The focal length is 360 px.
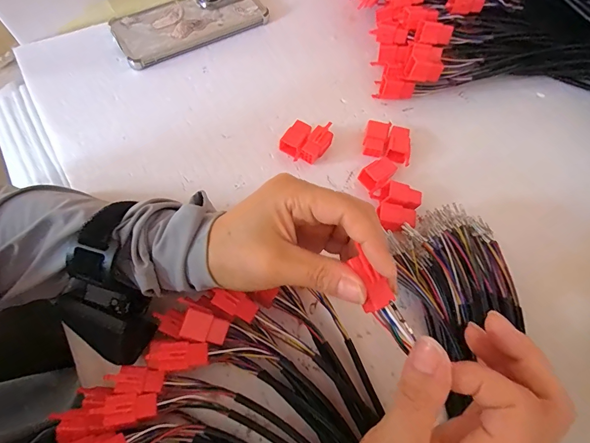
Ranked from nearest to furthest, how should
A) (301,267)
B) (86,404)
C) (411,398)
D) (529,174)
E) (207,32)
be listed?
(411,398) < (301,267) < (86,404) < (529,174) < (207,32)

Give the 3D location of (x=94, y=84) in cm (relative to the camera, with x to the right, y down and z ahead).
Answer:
(-20.6, -14.0, 36.1)

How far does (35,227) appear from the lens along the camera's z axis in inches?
9.65

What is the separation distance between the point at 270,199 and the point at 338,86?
0.222m

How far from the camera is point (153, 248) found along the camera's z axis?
0.228 metres

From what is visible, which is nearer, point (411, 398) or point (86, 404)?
point (411, 398)

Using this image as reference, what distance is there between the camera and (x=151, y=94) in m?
0.363

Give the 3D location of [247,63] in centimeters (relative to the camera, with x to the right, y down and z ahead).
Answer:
(-5.1, -16.8, 38.0)

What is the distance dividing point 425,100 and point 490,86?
73mm

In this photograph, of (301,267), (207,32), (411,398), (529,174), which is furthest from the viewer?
(207,32)

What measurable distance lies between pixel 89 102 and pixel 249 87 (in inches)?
6.27

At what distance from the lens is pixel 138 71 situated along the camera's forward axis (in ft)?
1.219

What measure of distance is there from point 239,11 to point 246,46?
0.048 m

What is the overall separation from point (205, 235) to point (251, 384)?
0.383ft

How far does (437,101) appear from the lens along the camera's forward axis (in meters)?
0.377

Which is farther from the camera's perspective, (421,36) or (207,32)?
(207,32)

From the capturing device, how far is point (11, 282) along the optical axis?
0.831ft

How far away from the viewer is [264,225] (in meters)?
0.204

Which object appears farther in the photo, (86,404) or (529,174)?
(529,174)

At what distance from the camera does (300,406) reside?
0.243 m

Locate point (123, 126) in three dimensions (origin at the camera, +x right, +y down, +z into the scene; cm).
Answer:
(-16.6, -9.1, 34.3)

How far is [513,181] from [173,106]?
1.101 ft

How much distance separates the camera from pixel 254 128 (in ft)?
1.155
